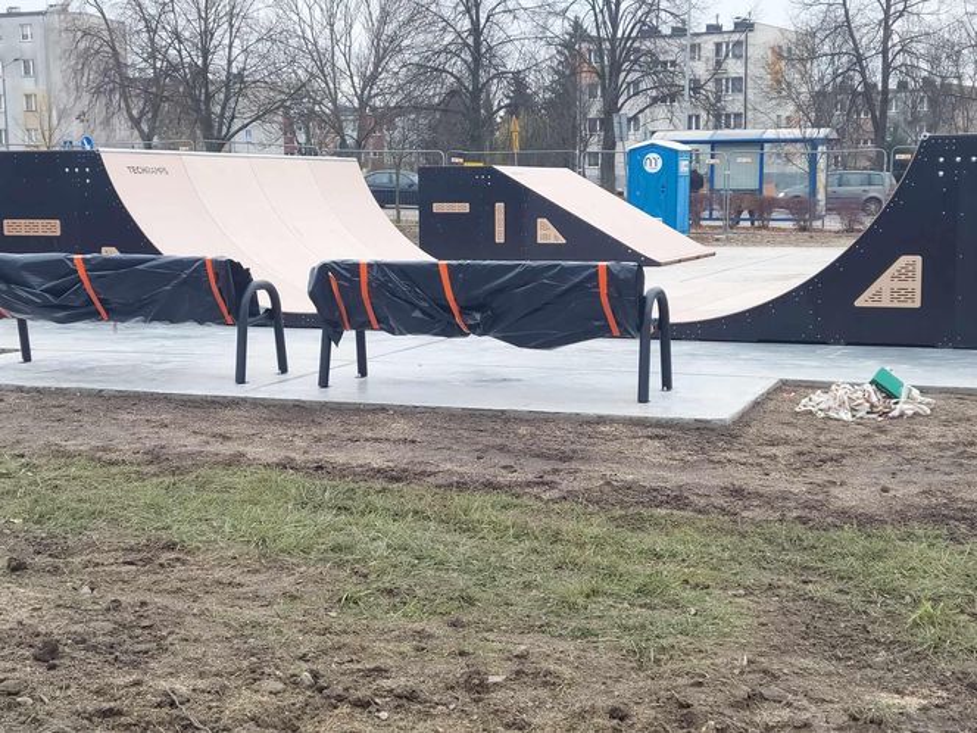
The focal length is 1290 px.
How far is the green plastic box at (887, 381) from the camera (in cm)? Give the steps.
Edges: (875, 373), (903, 396)
Real span ~ 22.3 cm
Span in the image = sqrt((903 - 875)**2 + (396 - 373)**2) = 36 px
Distance = focal length * real span / span in the image = 1290 * 22.3 / 36 = 799.1 cm
